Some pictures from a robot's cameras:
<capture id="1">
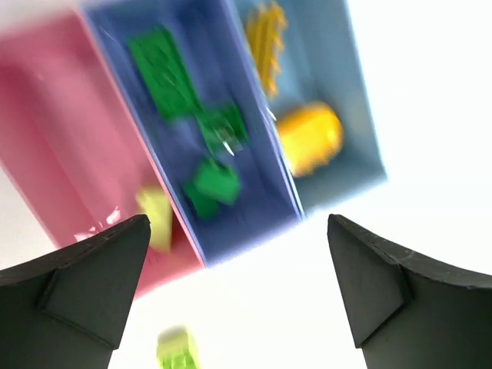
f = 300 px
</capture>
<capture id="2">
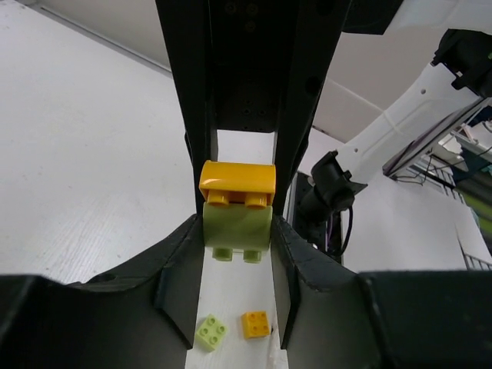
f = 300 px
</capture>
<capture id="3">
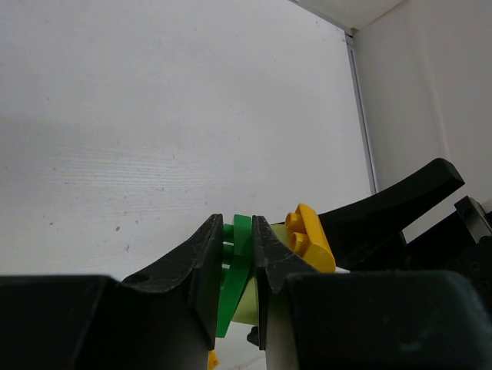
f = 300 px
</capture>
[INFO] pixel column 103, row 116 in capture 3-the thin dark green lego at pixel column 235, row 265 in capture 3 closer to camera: the thin dark green lego at pixel column 235, row 265 in capture 3
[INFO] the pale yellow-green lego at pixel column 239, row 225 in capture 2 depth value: 13.8 cm
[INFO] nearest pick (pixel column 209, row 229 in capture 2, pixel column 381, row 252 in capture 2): pixel column 209, row 229 in capture 2
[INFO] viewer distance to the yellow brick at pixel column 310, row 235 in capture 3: 14.2 cm
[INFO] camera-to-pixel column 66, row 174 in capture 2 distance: 44.6 cm
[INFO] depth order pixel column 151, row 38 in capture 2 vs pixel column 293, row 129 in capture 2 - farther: pixel column 151, row 38 in capture 2
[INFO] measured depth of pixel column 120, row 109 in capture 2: 57.0 cm
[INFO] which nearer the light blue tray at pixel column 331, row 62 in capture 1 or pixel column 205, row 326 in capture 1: the light blue tray at pixel column 331, row 62 in capture 1
